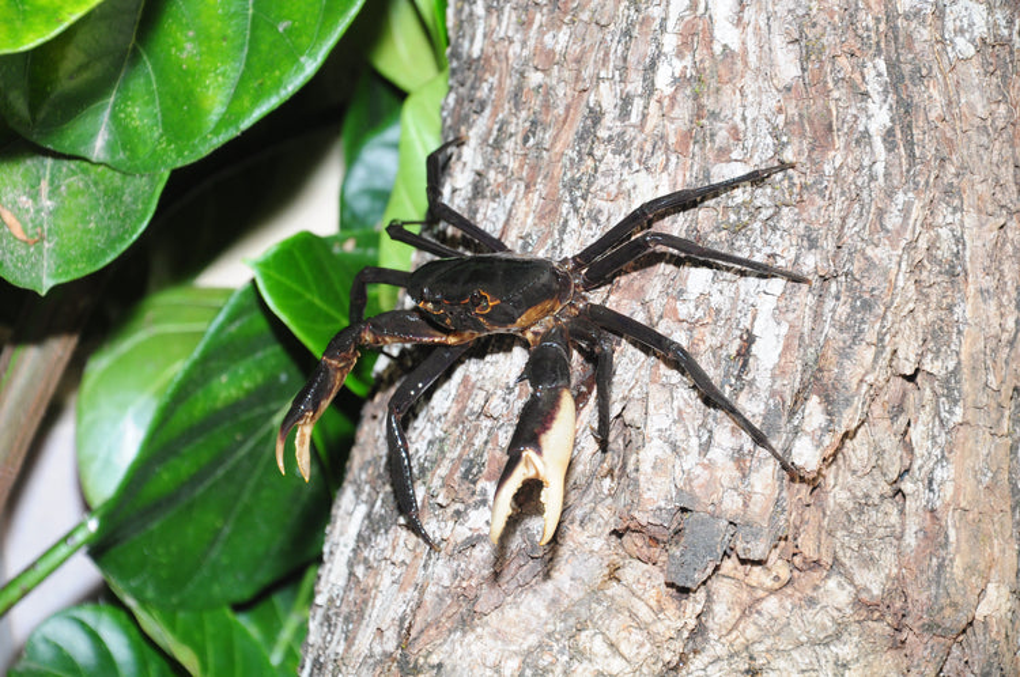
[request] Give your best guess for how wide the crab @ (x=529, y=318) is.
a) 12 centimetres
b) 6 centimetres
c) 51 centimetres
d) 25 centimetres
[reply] a) 12 centimetres
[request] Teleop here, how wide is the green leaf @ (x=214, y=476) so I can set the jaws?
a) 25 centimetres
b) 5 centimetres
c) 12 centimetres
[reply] b) 5 centimetres
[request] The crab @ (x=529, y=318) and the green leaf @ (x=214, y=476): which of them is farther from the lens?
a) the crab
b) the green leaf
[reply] b) the green leaf
